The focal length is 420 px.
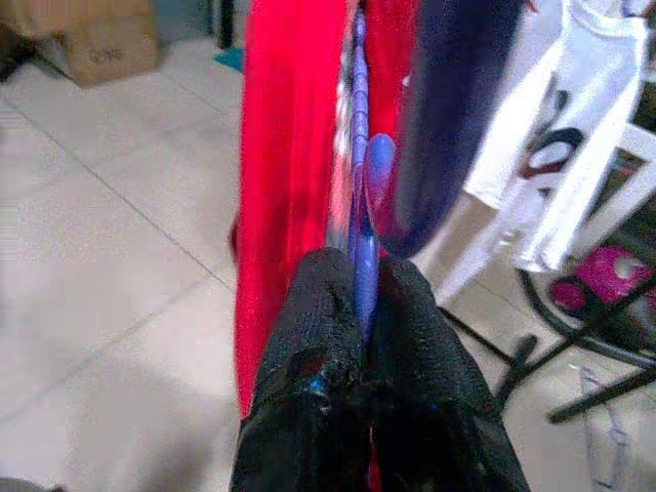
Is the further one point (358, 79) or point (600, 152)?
point (600, 152)

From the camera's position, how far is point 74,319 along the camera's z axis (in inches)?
34.84

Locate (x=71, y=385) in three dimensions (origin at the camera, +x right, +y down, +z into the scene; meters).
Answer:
(-0.496, 0.281, 0.805)

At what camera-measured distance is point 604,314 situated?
0.718 m

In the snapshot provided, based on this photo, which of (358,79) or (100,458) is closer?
(358,79)

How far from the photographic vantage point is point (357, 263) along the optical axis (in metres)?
0.080

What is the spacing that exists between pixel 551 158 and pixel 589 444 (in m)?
0.717

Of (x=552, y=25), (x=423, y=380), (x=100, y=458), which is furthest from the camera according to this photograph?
(x=100, y=458)

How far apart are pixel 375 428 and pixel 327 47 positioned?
0.365 ft

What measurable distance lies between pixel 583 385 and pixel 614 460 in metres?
0.166

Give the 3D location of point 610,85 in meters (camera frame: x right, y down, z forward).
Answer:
(0.351, -0.193, 0.508)

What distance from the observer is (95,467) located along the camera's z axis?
28.71 inches

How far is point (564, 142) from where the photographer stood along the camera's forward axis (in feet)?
1.861

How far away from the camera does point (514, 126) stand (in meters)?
0.553

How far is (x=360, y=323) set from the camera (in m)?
0.073

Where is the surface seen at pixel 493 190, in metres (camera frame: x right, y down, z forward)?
(0.242, -0.074, 0.596)

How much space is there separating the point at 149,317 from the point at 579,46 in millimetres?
917

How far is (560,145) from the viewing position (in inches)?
22.50

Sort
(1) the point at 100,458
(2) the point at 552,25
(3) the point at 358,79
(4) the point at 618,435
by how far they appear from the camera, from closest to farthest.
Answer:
1. (3) the point at 358,79
2. (2) the point at 552,25
3. (1) the point at 100,458
4. (4) the point at 618,435

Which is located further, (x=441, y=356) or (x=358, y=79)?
(x=358, y=79)

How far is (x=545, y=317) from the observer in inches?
43.39

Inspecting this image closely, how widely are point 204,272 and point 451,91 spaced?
1.019 meters

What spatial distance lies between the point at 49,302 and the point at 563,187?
100.1 cm
